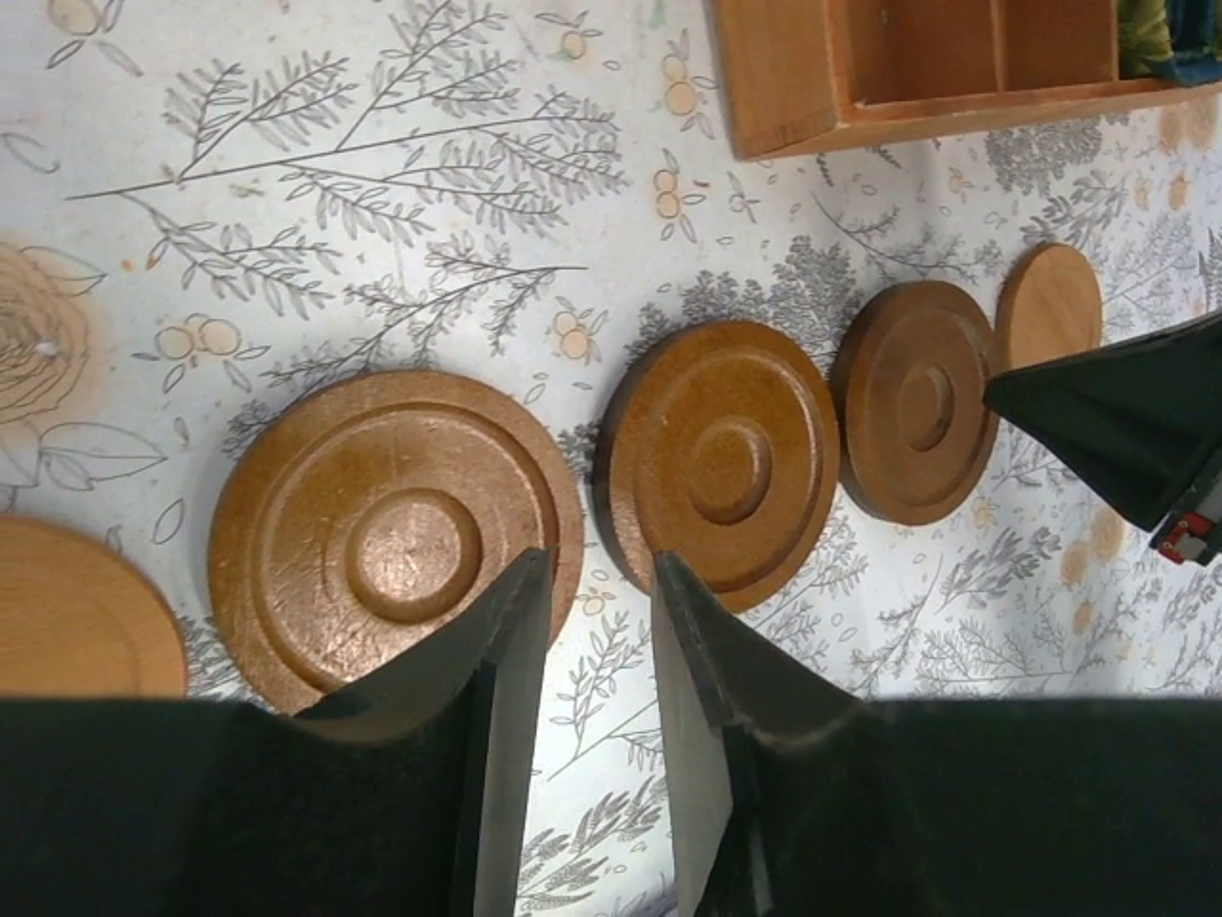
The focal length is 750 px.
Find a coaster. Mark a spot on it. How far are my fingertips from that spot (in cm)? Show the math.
Where the fingertips would meet: pixel (597, 562), depth: about 14.9 cm
Coaster: pixel (384, 501), depth: about 21.1 cm
Ahead = object depth - fingertip depth = 21.1 - 14.9 = 6.2 cm
Right of the fingertips: about -6.2 cm
Down from the fingertips: about -0.9 cm
Straight-line distance = sqrt(ahead^2 + right^2 + down^2) = sqrt(6.2^2 + (-6.2)^2 + (-0.9)^2) = 8.8 cm
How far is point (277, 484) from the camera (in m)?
0.19
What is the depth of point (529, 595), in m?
0.12
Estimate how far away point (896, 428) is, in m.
0.32
